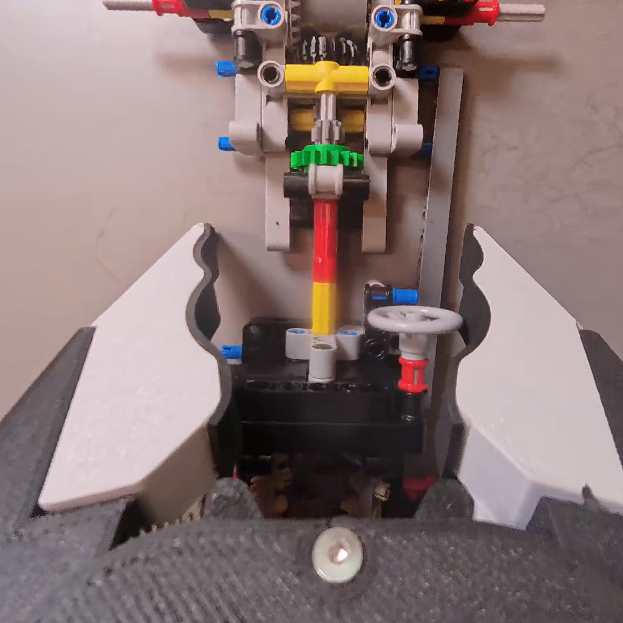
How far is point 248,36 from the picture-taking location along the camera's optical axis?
0.113 m

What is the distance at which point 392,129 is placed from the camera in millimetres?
122

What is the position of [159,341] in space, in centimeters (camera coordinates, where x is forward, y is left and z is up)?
(8.9, 3.0, -0.5)

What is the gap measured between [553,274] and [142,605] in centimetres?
15.1

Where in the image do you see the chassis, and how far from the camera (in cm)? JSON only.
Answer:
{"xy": [328, 66], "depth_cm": 11.4}

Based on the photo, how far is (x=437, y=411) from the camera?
16.1cm

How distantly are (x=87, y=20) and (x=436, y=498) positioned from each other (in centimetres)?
17.5

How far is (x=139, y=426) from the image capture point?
74 mm

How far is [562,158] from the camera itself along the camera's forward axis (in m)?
0.139

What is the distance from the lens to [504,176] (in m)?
0.142

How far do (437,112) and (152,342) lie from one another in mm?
114

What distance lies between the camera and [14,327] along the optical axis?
16.4cm

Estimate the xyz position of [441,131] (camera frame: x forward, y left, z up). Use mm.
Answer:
(135, -45, 62)

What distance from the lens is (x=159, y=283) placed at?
10.5cm
